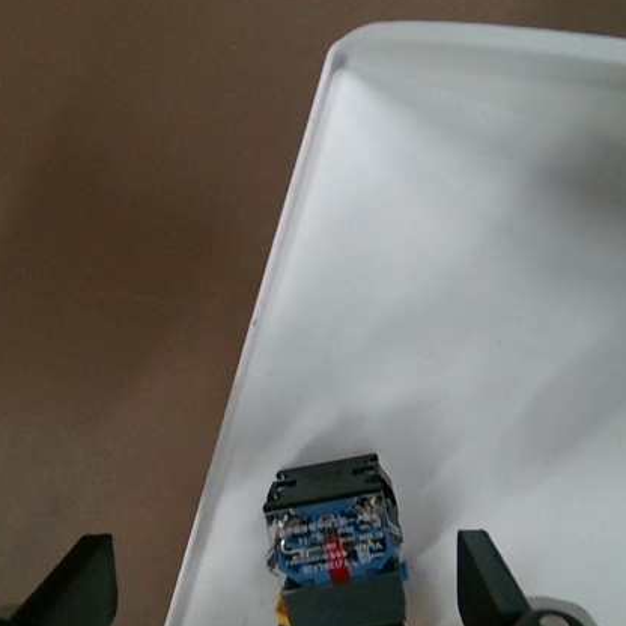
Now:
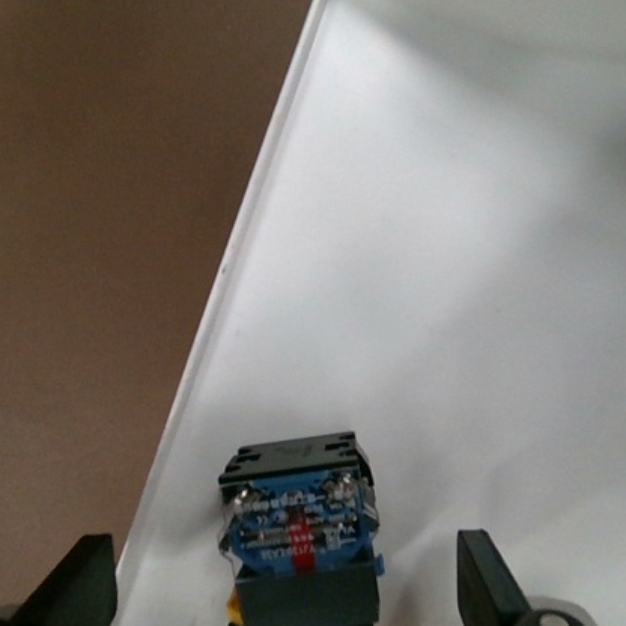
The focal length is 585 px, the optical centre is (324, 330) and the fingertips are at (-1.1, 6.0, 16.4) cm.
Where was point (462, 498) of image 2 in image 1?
[473, 507]
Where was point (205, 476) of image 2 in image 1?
[249, 499]
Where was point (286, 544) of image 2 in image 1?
[324, 560]
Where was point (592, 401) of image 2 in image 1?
[586, 416]
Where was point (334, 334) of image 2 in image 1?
[355, 370]
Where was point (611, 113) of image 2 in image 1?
[596, 161]
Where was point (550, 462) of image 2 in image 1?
[549, 472]
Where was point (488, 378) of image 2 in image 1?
[492, 401]
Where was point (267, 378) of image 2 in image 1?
[298, 411]
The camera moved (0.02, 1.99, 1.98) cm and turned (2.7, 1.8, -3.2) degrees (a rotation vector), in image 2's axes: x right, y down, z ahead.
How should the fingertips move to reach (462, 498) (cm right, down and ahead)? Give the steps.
In image 1: (473, 507)
Lens distortion: small
With the camera's turn undone = (473, 507) rotated by (-2.7, -1.8, 3.2) degrees = (445, 544)
Disparity in y = 544 - 498 = 46 px
Pixels from centre = 544 - 330 = 214 px
Depth = (focal length × move down - pixels from centre × move ahead) / disparity = (585 × 1.99 - 214 × 1.98) / 46 = (1164.15 - 423.72) / 46 = 740.43 / 46 = 16.1 cm
Right of the camera = (x - centre x) × depth / focal length = (462 - 324) × 16.1 / 585 = 3.8 cm
Down from the camera = (y - centre y) × depth / focal length = (498 - 330) × 16.1 / 585 = 4.6 cm
From the fingertips = (right, down, depth) - fingertips = (3.8, 4.6, 16.1) - (-1.1, 6.0, 16.4) = (4.9, -1.4, -0.3) cm
Between the fingers? maybe
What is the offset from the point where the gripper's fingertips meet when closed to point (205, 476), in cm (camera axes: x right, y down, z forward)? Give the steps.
In image 1: (249, 499)
Lens distortion: small
With the camera's turn undone = (249, 499) rotated by (-2.7, -1.8, 3.2) degrees = (219, 525)
Disparity in y = 525 - 476 = 49 px
Pixels from centre = 525 - 330 = 195 px
Depth = (focal length × move down - pixels from centre × move ahead) / disparity = (585 × 1.99 - 195 × 1.98) / 49 = (1164.15 - 386.1) / 49 = 778.05 / 49 = 15.9 cm
Right of the camera = (x - centre x) × depth / focal length = (205 - 324) × 15.9 / 585 = -3.2 cm
Down from the camera = (y - centre y) × depth / focal length = (476 - 330) × 15.9 / 585 = 4.0 cm
From the fingertips = (right, down, depth) - fingertips = (-3.2, 4.0, 15.9) - (-1.1, 6.0, 16.4) = (-2.1, -2.0, -0.5) cm
Between the fingers? no
